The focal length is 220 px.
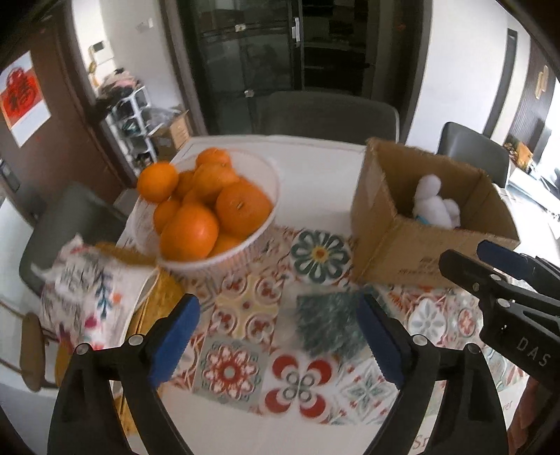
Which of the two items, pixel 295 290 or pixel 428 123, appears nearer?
pixel 295 290

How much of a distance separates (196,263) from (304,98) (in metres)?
0.478

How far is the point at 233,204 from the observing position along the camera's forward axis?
25.0 cm

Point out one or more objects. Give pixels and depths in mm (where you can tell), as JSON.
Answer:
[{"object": "floral fabric pouch", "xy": [83, 294]}, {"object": "dark green fuzzy cloth", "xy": [325, 321], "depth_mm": 244}, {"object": "white bowl", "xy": [238, 252], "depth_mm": 259}, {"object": "box", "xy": [402, 252], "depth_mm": 209}]

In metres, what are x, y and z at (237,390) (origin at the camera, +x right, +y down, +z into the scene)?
(-0.053, 0.199, 0.226)

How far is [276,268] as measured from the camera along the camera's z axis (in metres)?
0.324

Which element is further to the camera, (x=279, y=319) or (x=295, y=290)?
(x=295, y=290)

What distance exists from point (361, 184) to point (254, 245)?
17.8cm

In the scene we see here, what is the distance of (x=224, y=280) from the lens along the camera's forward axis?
1.043ft

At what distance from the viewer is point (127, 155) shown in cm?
140.7

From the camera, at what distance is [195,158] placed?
38.3cm

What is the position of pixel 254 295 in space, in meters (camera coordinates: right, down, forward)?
(-0.033, 0.082, 0.302)

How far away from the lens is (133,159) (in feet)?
4.825

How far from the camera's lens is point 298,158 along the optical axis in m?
0.474

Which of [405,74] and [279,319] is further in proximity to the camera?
[405,74]

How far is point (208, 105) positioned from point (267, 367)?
168.1 centimetres

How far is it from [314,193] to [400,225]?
0.806ft

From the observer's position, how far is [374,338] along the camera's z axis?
8.5cm
